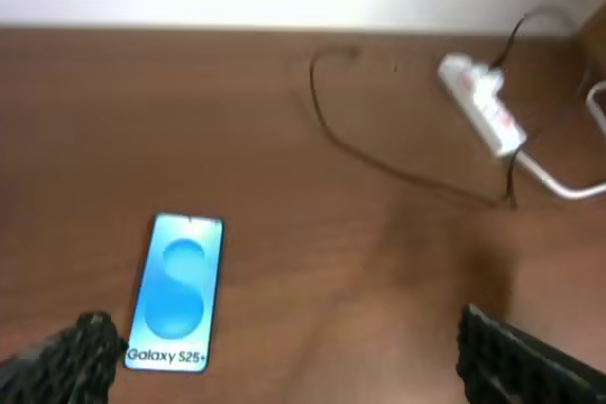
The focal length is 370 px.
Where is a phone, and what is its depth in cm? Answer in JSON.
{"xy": [170, 338], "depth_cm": 33.9}
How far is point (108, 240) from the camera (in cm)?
37.6
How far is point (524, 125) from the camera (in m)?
0.651
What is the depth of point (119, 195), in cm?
40.3
